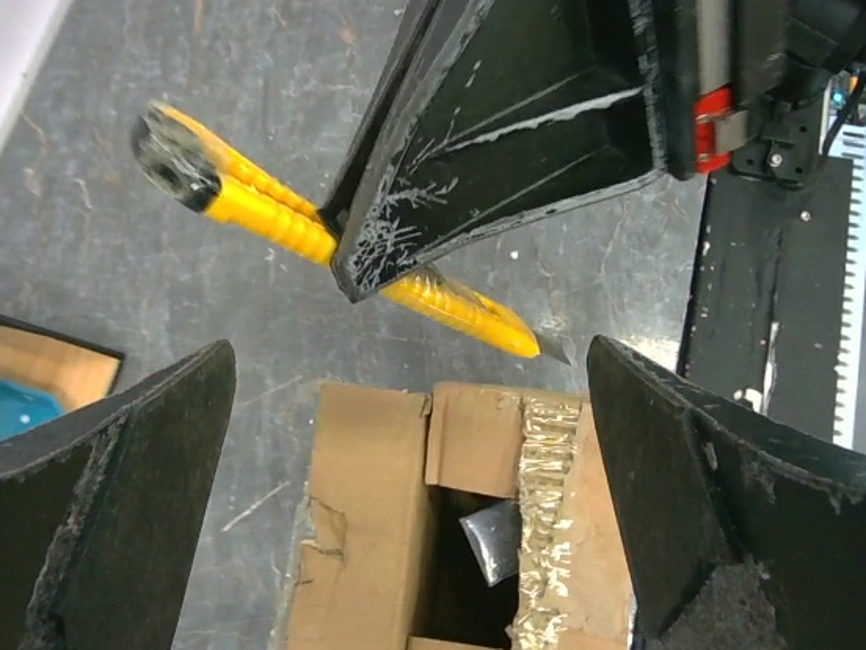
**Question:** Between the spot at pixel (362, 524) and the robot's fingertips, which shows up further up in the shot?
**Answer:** In the shot, the robot's fingertips appear further up.

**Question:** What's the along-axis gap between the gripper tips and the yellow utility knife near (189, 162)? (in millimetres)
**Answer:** The yellow utility knife near (189, 162) is 17 millimetres ahead.

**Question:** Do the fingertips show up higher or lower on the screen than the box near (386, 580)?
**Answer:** In the image, the fingertips appear higher than the box near (386, 580).

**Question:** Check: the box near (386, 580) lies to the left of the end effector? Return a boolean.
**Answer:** true

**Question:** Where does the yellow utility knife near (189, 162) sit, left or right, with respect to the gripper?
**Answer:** Left, I think.

